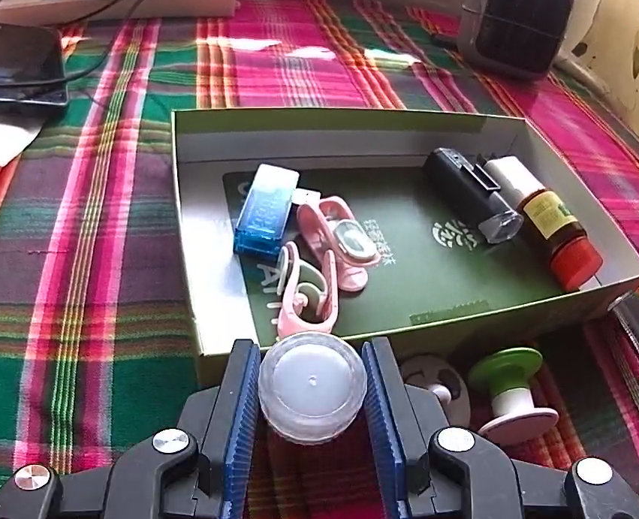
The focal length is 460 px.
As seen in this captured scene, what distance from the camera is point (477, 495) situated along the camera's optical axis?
65 mm

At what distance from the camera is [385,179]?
27.1cm

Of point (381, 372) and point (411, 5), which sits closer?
point (381, 372)

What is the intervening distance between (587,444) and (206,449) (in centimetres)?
18.4

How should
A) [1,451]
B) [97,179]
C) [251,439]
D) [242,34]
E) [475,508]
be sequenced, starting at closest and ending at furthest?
[475,508] → [251,439] → [1,451] → [97,179] → [242,34]

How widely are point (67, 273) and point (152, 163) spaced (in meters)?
0.085

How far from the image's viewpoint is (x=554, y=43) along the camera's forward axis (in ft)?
1.345

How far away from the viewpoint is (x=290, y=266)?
0.192 m

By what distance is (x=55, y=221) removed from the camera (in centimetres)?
20.6

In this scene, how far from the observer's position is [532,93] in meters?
0.436

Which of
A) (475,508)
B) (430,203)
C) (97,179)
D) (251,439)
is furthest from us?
(430,203)

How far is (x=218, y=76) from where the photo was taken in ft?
1.055

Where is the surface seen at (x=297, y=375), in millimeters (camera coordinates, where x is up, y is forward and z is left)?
(-29, 112, 5)

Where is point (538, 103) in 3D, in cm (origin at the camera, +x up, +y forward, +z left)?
(15.8, 42.2, -22.8)

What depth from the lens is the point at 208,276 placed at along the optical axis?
20.0 cm

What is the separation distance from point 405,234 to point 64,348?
175mm

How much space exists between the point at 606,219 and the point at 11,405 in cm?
31.8

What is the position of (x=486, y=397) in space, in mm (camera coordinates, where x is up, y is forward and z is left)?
(-61, 188, -73)

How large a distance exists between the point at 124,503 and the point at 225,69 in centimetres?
32.5

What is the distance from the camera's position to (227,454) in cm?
7.9

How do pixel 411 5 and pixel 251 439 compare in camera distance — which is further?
pixel 411 5

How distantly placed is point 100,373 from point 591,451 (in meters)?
0.216

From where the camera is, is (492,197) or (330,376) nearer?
(330,376)
